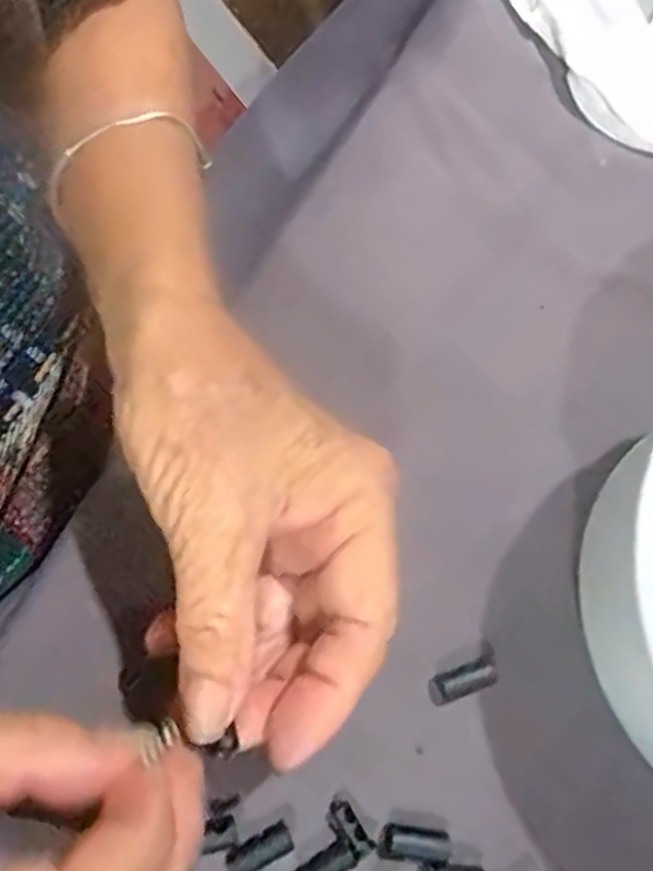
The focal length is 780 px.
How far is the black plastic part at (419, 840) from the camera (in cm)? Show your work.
Endpoints: (378, 840), (452, 850)
Actual size ≈ 2.3 cm
Apparent size = √((452 - 378)² + (850 - 840)²) = 75 px
Distance from the camera = focal length · actual size / apparent size = 780 · 2.3 / 75 = 23.9 cm
